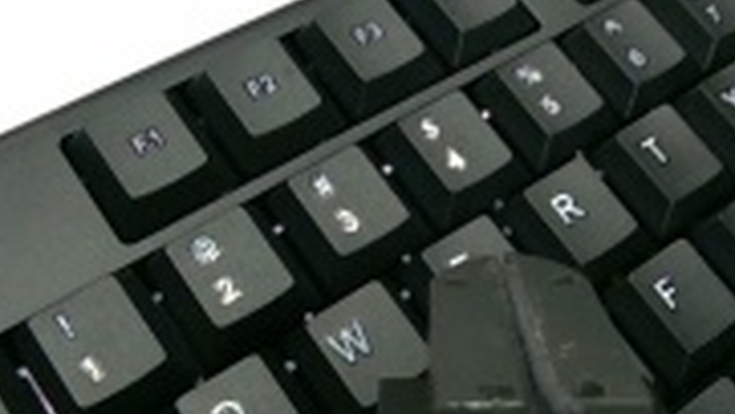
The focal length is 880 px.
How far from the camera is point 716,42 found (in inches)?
5.78

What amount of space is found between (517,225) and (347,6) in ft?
0.144

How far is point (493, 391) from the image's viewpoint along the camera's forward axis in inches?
3.07

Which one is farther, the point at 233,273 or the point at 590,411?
the point at 233,273

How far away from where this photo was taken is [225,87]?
0.429 ft

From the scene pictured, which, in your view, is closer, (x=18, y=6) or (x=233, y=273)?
(x=233, y=273)

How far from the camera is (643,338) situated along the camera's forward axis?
0.122m

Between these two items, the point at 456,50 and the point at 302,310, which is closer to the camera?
the point at 302,310

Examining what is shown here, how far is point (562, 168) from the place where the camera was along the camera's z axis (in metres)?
0.131

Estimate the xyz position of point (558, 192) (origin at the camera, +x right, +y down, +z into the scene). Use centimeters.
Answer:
(2.8, -0.2, 12.9)

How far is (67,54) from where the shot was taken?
159 millimetres

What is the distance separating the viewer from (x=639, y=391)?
2.97 inches

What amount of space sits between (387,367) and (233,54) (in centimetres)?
5.3

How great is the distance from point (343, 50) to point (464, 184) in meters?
0.028

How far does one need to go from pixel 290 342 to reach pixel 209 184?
0.026 meters

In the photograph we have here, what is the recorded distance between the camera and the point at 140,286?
0.119 m

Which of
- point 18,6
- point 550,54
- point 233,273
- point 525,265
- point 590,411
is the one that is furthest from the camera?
point 18,6

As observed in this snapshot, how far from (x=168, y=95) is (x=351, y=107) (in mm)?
27

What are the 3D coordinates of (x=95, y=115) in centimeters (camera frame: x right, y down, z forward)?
(-3.8, -1.3, 12.8)

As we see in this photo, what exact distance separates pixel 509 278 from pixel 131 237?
0.180 ft

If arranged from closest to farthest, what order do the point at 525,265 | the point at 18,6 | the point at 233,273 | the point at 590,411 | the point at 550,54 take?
the point at 590,411
the point at 525,265
the point at 233,273
the point at 550,54
the point at 18,6

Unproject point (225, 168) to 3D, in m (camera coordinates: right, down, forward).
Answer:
(-0.020, -0.005, 0.129)

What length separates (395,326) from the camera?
0.117m
